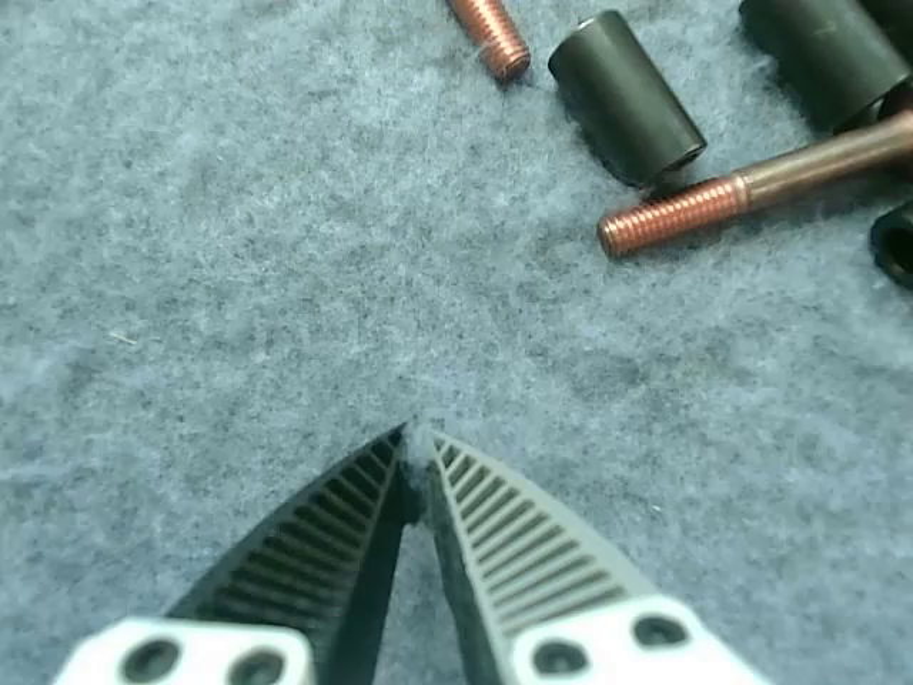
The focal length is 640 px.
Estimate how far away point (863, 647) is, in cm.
12.9
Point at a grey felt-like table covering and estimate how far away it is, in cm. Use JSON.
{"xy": [216, 230], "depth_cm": 14.3}
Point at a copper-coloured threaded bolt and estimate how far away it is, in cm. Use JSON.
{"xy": [756, 184], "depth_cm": 13.0}
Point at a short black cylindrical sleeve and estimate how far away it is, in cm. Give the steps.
Location: (628, 97)
Endpoints: (572, 30), (668, 174)
Apparent size = √((668 - 572)² + (174 - 30)²) = 173 px
Actual size ≈ 3.5 cm
Distance from the camera = focal length · actual size / apparent size = 640 · 3.5 / 173 = 12.9 cm
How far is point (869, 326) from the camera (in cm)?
13.5
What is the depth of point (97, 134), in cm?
14.6
